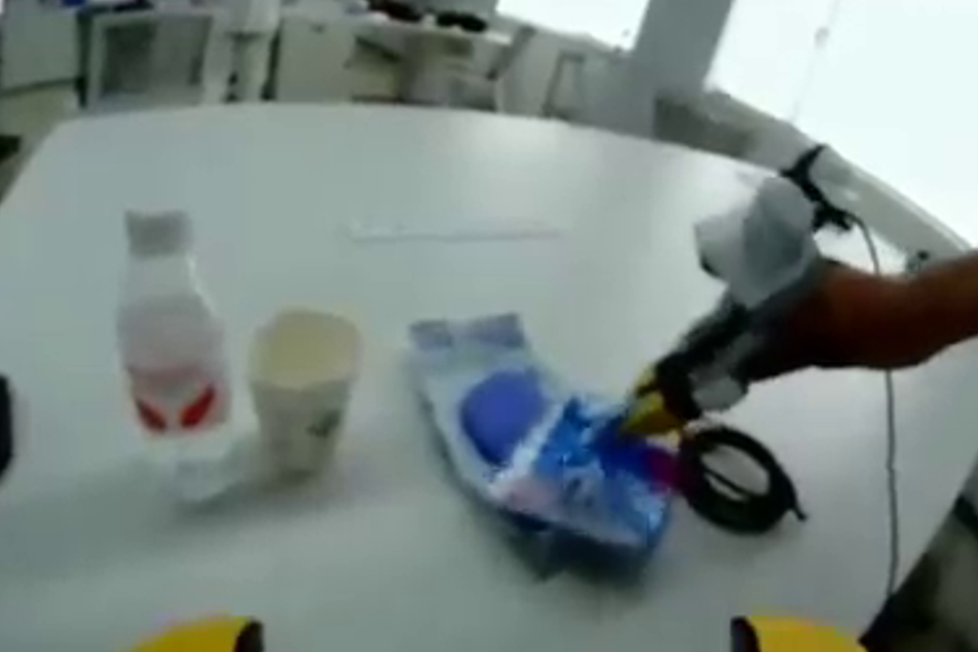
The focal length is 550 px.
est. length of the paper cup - 98 millimeters
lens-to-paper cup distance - 299 millimeters
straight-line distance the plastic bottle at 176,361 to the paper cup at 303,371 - 86 millimeters
